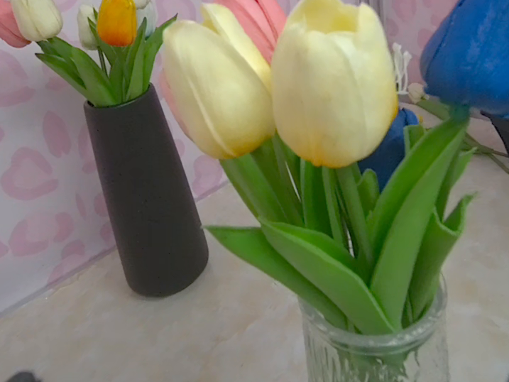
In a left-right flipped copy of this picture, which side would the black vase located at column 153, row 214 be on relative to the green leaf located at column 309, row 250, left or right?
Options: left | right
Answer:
right
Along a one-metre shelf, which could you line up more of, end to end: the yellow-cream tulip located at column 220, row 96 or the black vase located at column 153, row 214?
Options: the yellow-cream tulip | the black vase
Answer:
the yellow-cream tulip
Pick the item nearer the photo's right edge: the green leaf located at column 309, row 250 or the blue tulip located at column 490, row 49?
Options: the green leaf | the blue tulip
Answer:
the blue tulip
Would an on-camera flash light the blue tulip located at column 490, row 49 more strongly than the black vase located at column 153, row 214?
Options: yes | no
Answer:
yes
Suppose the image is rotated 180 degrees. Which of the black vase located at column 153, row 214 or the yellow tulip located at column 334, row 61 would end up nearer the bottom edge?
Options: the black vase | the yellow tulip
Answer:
the yellow tulip
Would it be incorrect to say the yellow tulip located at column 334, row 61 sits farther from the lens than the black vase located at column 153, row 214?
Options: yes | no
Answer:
yes
